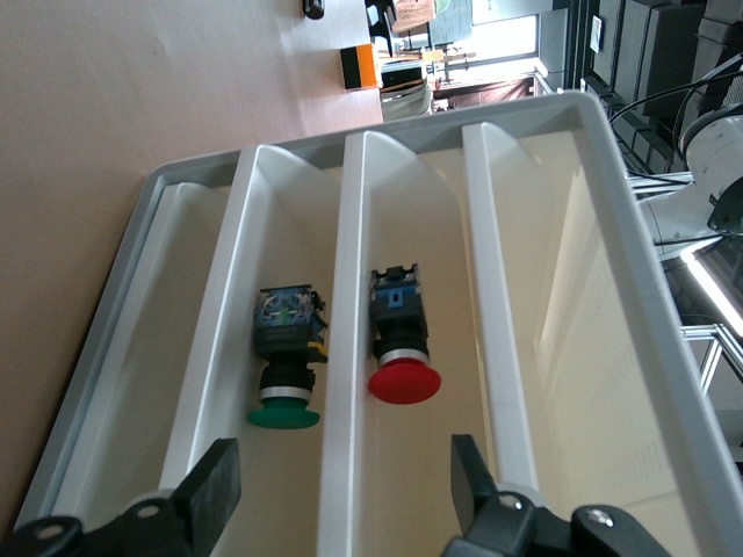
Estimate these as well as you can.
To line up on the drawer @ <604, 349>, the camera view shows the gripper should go up.
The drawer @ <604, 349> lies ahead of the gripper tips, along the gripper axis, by 8.7 cm.
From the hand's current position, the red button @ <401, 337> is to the right.
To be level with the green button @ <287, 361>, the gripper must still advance 8.5 cm.
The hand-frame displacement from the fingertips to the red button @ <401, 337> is 2.4 cm to the right, 2.7 cm up and 7.6 cm forward.
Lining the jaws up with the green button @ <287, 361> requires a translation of 3.8 cm to the left and 1.2 cm up.
